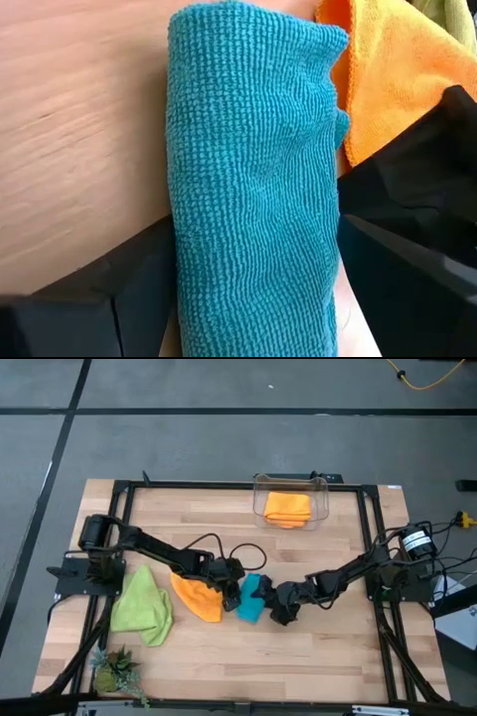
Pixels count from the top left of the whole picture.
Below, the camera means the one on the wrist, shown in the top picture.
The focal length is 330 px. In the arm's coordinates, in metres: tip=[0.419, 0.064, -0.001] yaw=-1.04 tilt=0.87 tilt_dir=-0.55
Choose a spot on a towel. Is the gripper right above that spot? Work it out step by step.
Towel: at (253, 169)
Going straight down, the gripper lands at: (257, 233)
Gap right in the image ≈ -0.013 m
Gap up in the image ≈ 0.021 m
Image right, in the arm's axes = (cos(yaw), sin(yaw)) = (cos(-1.04), sin(-1.04)) = (0.506, -0.862)
Image up, in the arm's axes = (-sin(yaw), cos(yaw)) = (0.862, 0.506)
Move = gap right * image right + gap up * image up = -0.013 * (0.506, -0.862) + 0.021 * (0.862, 0.506) = (0.012, 0.022) m
Goal = tip + move = (0.419, 0.064) + (0.012, 0.022) = (0.431, 0.086) m
Distance to move = sqrt(0.012^2 + 0.022^2) = 0.025 m
Lined up (within 0.02 m)? 0.025 >= 0.02, so no
